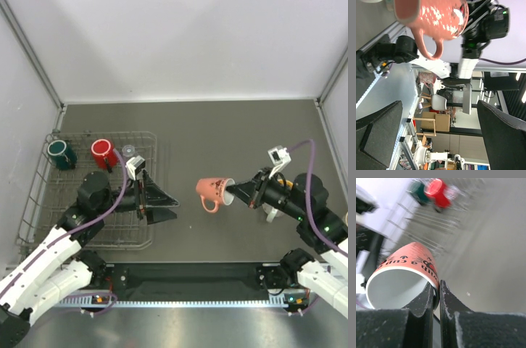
Input: Work out how far the gripper fingertips are from the pink mug @ <432, 16>. Reply in plain English.
Output: The Euclidean distance from the gripper fingertips to the pink mug @ <432, 16> is 3.8 inches.
